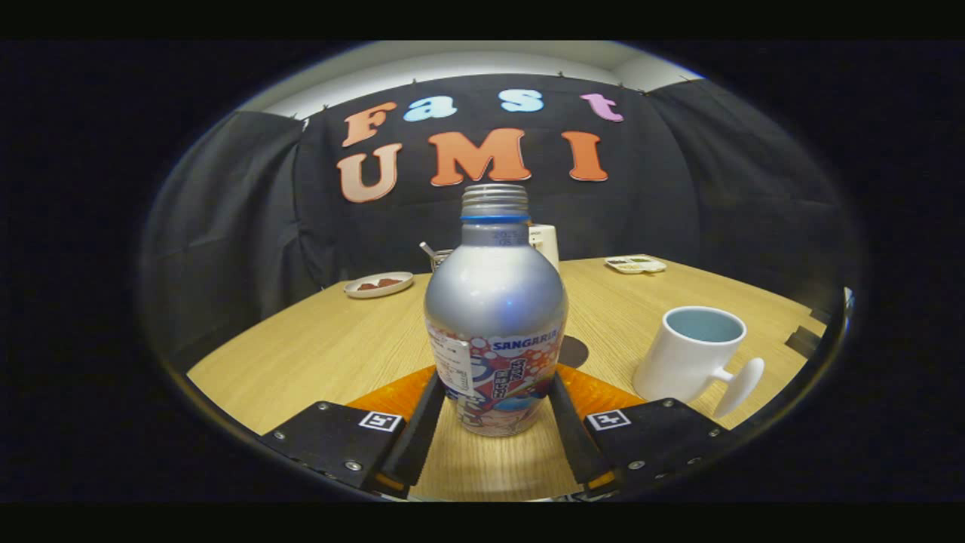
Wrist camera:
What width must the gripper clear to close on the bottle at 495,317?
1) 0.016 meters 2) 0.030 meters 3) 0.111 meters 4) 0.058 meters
4)
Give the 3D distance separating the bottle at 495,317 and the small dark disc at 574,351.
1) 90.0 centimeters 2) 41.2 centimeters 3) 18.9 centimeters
3)
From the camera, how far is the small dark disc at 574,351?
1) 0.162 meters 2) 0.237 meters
2)
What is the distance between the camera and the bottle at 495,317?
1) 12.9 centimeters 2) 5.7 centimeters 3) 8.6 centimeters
3)
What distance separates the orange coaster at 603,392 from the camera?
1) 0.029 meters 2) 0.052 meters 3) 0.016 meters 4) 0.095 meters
4)
